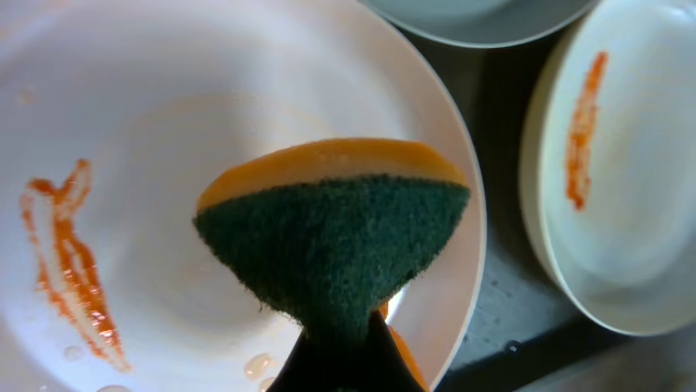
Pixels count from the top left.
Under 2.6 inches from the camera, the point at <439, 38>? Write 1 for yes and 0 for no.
0
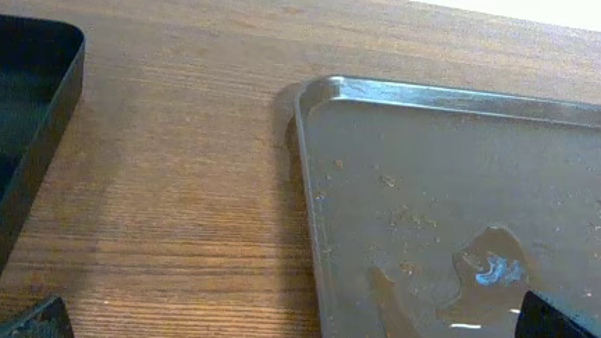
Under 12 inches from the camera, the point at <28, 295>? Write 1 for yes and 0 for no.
1
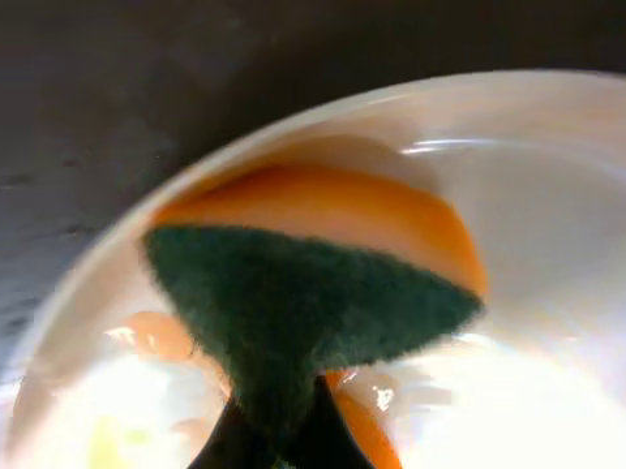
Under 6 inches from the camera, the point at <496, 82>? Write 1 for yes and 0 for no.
1
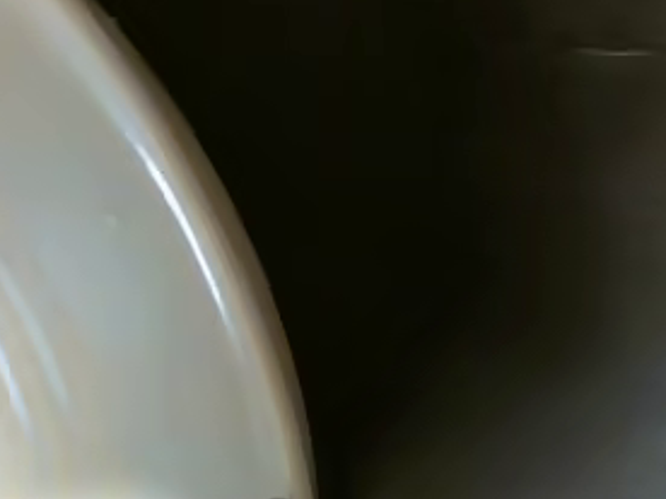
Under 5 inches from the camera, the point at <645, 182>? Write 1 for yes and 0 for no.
1
